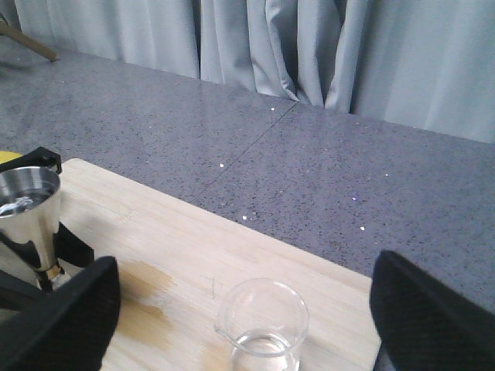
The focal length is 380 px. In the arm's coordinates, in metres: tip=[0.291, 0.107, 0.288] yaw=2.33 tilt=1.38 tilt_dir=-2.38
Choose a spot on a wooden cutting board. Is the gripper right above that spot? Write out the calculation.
Wooden cutting board: pixel (181, 255)
Going straight down, the gripper lands: below the picture
Offset right in the picture ≈ -0.062 m
Offset up in the picture ≈ 0.162 m
Picture right, in the arm's axes = (cos(yaw), sin(yaw)) = (cos(2.33), sin(2.33)) = (-0.688, 0.725)
Picture up, in the arm's axes = (-sin(yaw), cos(yaw)) = (-0.725, -0.688)
Move = offset right × picture right + offset up × picture up = -0.062 × (-0.688, 0.725) + 0.162 × (-0.725, -0.688) = (-0.075, -0.156) m
Goal = tip + move = (0.291, 0.107) + (-0.075, -0.156) = (0.216, -0.049) m
Distance to move = √((-0.075)² + (-0.156)²) = 0.173 m
Lined up (within 0.02 m)? 0.173 ≥ 0.02, so no
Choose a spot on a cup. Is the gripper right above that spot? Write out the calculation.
Cup: pixel (29, 188)
Going straight down, the gripper lands: below the picture
Offset right in the picture ≈ -0.129 m
Offset up in the picture ≈ 0.108 m
Picture right, in the arm's axes = (cos(yaw), sin(yaw)) = (cos(2.33), sin(2.33)) = (-0.688, 0.725)
Picture up, in the arm's axes = (-sin(yaw), cos(yaw)) = (-0.725, -0.688)
Move = offset right × picture right + offset up × picture up = -0.129 × (-0.688, 0.725) + 0.108 × (-0.725, -0.688) = (0.010, -0.168) m
Goal = tip + move = (0.291, 0.107) + (0.010, -0.168) = (0.301, -0.061) m
Distance to move = √(0.010² + (-0.168)²) = 0.168 m
Lined up (within 0.02 m)? 0.168 ≥ 0.02, so no
